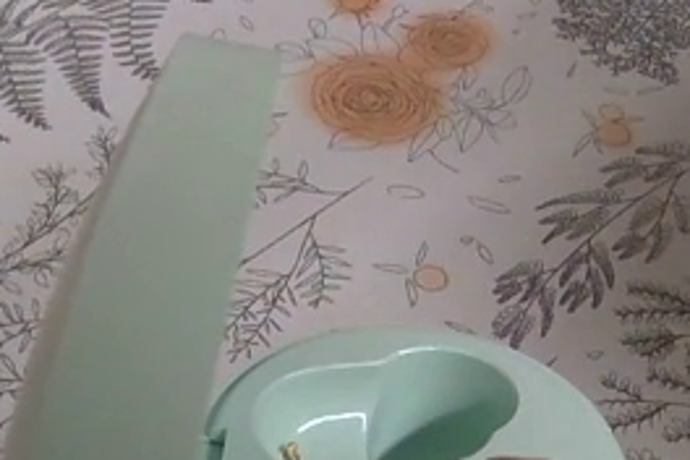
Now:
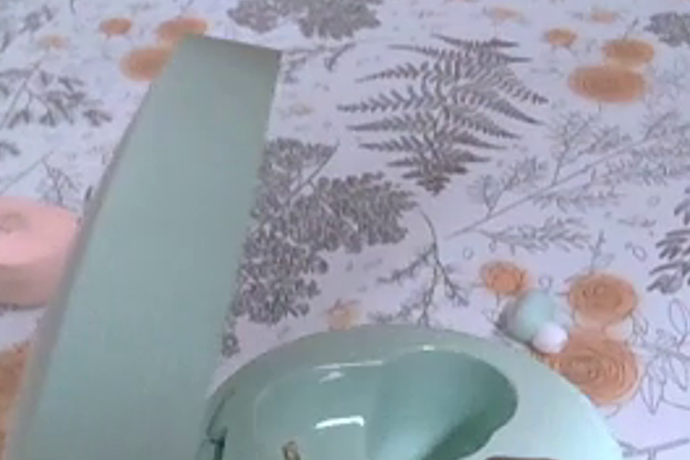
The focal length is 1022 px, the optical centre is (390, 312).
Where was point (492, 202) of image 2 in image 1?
out of view
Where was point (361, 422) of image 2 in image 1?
moved
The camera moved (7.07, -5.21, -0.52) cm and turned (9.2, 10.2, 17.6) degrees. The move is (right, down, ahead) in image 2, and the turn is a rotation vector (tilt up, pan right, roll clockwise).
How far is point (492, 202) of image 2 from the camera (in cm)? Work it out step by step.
Match in image 1: out of view, so can't triangulate
Estimated depth ≈ 44.5 cm
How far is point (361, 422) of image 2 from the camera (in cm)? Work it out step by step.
Match in image 1: it moved, so can't triangulate
Estimated depth ≈ 10.2 cm
